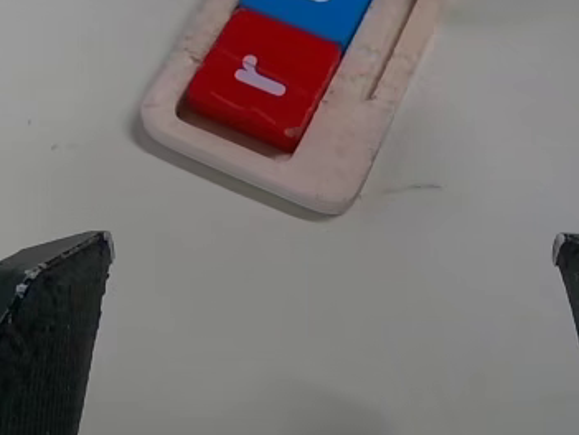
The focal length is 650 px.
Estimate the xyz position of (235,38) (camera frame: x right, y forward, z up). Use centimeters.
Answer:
(-1.4, 16.3, 4.5)

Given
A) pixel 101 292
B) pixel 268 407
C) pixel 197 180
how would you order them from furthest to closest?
1. pixel 197 180
2. pixel 268 407
3. pixel 101 292

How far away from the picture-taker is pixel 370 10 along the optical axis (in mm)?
174

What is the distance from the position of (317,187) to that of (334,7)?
0.05 metres

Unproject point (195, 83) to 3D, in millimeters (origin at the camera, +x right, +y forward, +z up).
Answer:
(-23, 158, 33)

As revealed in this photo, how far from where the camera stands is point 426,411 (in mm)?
138

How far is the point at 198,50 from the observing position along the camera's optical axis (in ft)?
0.54

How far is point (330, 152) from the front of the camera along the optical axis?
159mm

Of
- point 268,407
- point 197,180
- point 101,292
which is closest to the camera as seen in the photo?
point 101,292

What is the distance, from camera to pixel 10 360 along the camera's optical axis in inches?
2.63

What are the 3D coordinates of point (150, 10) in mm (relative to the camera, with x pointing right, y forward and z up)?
(-37, 173, 56)

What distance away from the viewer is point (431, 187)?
0.16m

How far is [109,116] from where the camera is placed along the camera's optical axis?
0.16 metres

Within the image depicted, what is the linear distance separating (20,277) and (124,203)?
0.08m

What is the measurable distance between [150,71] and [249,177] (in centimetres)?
3.9

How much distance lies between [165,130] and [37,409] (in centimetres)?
9.5

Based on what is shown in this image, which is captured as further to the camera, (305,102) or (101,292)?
(305,102)

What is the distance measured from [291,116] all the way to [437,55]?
0.155 ft

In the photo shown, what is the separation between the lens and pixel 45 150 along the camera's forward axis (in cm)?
15.4

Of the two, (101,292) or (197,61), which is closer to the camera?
(101,292)

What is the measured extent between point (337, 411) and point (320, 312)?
2.2 cm

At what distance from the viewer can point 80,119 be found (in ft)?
0.52
